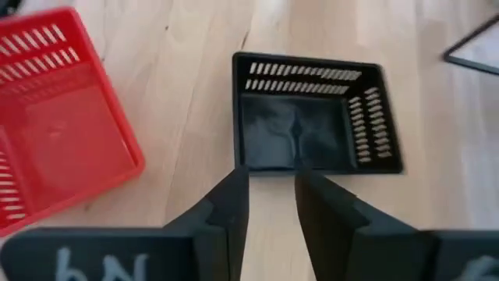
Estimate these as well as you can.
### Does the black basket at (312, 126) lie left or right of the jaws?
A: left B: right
B

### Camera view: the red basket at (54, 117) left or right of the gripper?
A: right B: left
B

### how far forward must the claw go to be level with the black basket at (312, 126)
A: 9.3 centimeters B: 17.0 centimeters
B

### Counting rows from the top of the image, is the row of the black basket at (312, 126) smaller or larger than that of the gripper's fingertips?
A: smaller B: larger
A

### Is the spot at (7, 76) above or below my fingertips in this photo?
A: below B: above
B

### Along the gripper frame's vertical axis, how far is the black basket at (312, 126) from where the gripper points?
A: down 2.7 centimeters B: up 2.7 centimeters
A

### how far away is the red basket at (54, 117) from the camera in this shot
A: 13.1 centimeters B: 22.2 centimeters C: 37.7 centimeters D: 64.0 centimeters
B

